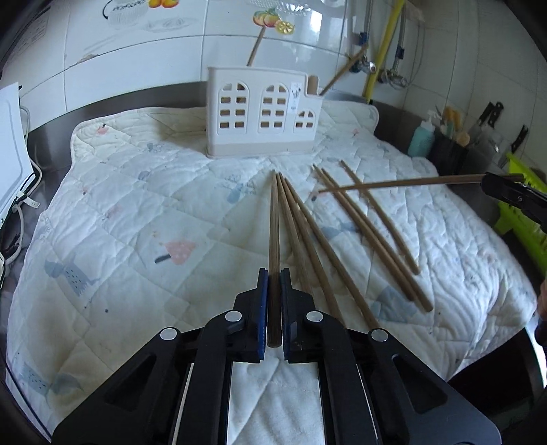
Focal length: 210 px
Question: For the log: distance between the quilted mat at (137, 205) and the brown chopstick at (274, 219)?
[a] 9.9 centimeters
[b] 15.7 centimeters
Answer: [b] 15.7 centimeters

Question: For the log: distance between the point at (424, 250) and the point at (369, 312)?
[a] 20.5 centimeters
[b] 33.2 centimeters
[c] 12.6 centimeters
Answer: [c] 12.6 centimeters

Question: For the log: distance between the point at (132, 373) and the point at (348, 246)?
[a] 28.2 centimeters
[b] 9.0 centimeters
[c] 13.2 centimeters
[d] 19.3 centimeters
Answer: [d] 19.3 centimeters

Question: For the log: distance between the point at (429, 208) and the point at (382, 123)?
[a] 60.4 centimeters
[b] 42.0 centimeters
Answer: [b] 42.0 centimeters

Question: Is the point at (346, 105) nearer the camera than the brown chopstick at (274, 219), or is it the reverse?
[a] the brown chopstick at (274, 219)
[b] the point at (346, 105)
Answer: [a] the brown chopstick at (274, 219)

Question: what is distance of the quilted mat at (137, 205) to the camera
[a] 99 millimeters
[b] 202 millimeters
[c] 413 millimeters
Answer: [b] 202 millimeters

